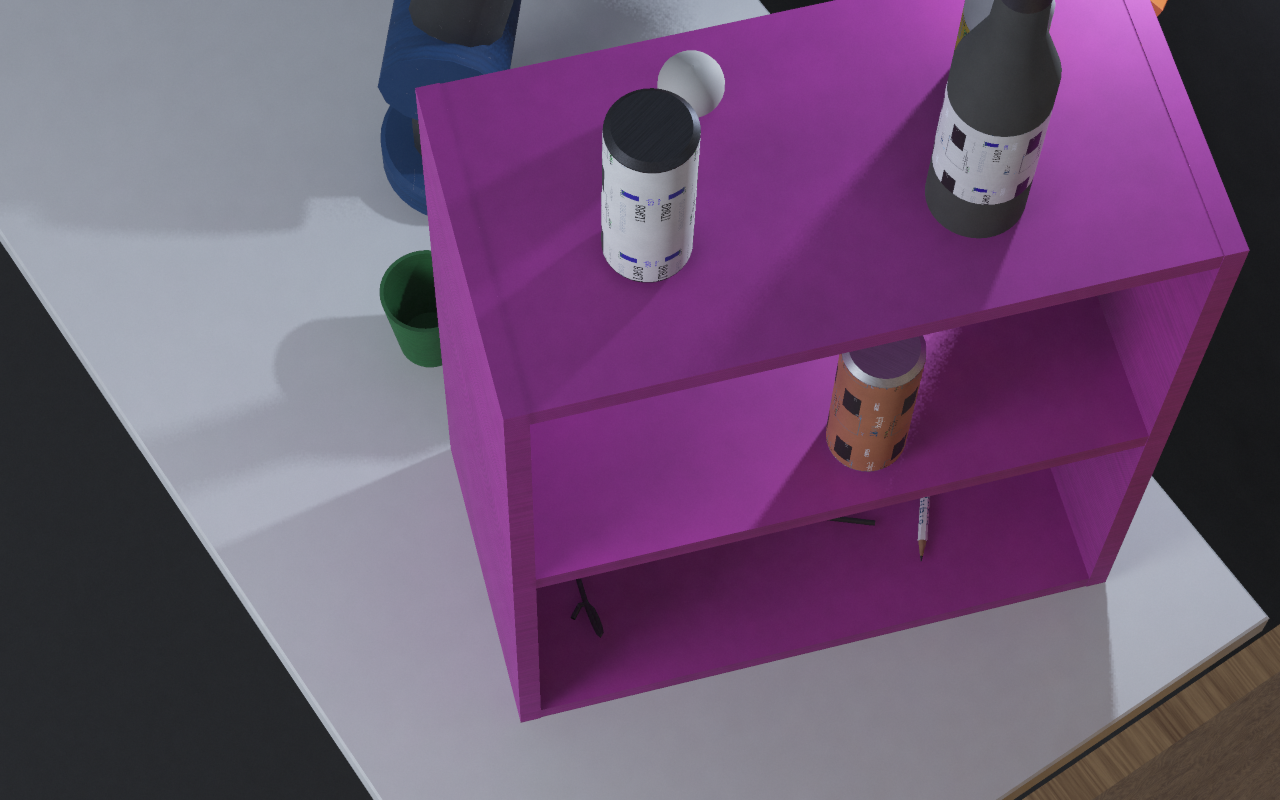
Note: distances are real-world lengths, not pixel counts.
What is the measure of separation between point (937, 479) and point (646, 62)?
1.165 ft

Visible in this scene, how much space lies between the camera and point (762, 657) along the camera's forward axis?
2.106 meters

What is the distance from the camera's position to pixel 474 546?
215.5 centimetres

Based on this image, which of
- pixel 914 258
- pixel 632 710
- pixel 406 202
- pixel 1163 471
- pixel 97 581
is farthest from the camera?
pixel 97 581

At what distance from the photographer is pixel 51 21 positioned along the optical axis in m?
2.347

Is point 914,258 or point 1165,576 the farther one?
point 1165,576

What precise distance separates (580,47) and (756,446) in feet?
1.830

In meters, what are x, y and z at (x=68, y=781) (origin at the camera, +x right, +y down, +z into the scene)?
(-0.592, 0.395, 3.000)

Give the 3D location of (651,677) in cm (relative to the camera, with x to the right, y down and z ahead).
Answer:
(0.8, 20.1, 209.7)

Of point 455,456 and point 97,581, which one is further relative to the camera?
point 97,581

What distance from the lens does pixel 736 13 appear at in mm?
2362

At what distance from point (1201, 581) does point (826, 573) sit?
28.1 cm

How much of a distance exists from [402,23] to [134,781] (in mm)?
1172

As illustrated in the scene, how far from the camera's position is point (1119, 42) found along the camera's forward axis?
5.737 feet

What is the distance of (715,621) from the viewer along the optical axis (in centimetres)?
211.6

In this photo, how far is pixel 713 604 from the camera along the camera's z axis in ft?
6.962

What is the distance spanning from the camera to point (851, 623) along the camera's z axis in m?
2.118

